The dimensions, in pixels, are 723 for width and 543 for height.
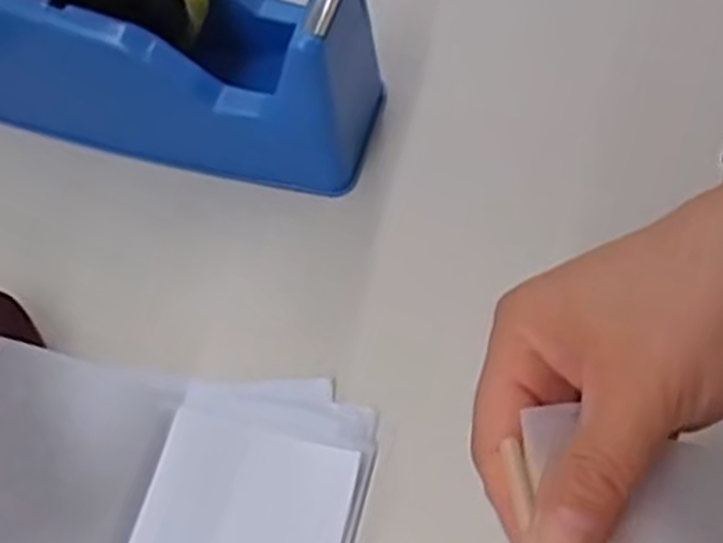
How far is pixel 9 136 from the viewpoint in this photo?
446mm

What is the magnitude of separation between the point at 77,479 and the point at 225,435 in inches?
2.25

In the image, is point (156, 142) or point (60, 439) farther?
point (156, 142)

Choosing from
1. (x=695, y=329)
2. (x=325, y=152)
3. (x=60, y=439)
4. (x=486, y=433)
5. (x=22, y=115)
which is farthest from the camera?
(x=22, y=115)

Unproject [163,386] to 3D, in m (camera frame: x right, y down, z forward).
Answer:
(-0.080, 0.046, 0.375)

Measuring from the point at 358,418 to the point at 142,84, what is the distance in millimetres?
167

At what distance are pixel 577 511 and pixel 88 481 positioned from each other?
0.20 metres

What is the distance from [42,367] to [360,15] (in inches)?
7.54

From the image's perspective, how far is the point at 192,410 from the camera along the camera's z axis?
372 mm

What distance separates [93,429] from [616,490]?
20.6cm

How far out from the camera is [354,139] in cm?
40.6

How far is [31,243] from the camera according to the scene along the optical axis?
1.466ft

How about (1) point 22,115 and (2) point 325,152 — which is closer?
(2) point 325,152

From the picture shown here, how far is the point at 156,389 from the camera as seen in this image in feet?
1.23

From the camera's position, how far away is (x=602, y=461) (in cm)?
23.2

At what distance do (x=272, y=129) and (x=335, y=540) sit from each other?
171 millimetres

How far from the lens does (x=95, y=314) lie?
0.46 metres

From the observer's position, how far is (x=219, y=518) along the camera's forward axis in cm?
35.7

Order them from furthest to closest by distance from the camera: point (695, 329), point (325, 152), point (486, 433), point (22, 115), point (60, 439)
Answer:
point (22, 115), point (325, 152), point (60, 439), point (486, 433), point (695, 329)

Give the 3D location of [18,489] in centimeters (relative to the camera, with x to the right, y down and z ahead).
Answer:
(-12.2, 7.7, 33.5)

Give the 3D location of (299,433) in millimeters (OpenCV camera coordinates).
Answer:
(-24, 64, 366)

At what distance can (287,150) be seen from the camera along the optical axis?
1.320 ft
